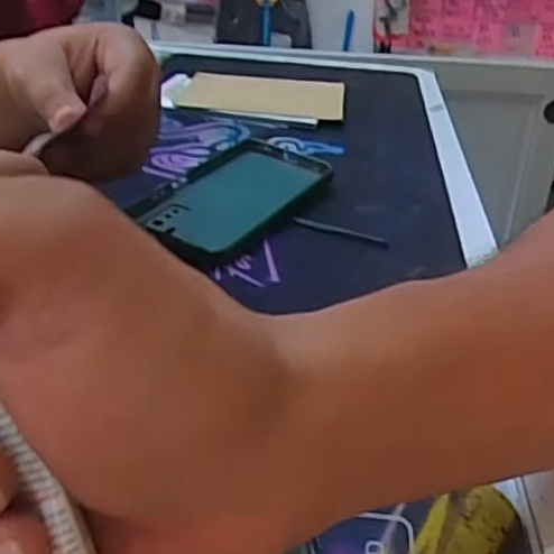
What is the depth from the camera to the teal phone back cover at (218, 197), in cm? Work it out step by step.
Edge pixels: (165, 245), (308, 156)
Actual span across the view ≈ 11.3 cm
Apparent span = √((308 − 165)² + (245 − 156)²) = 168 px
Focal length ≈ 750 px
Distance = focal length × actual span / apparent span = 750 × 11.3 / 168 = 50.4 cm
